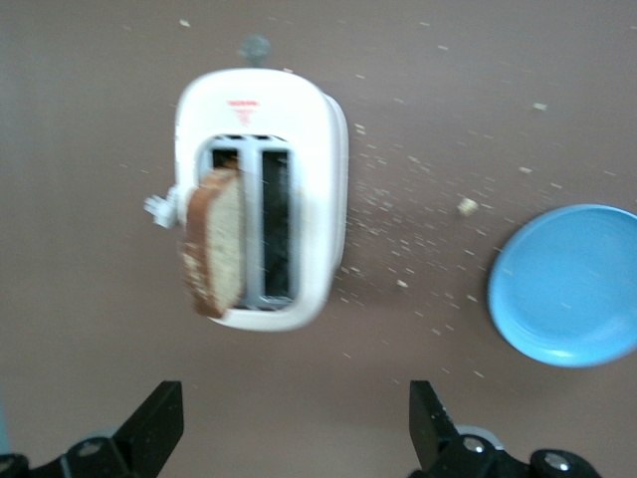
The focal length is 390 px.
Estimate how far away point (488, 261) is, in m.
0.47
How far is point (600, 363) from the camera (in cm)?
48.8
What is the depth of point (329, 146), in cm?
31.4
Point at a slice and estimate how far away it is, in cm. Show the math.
Pixel: (216, 243)
Opposite edges: (213, 170), (213, 317)
Apparent span = 317 - 170 = 147 px
Actual span ≈ 10.8 cm
Depth = focal length · actual span / apparent span = 390 · 10.8 / 147 = 28.7 cm
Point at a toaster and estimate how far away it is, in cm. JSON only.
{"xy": [309, 139], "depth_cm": 30.1}
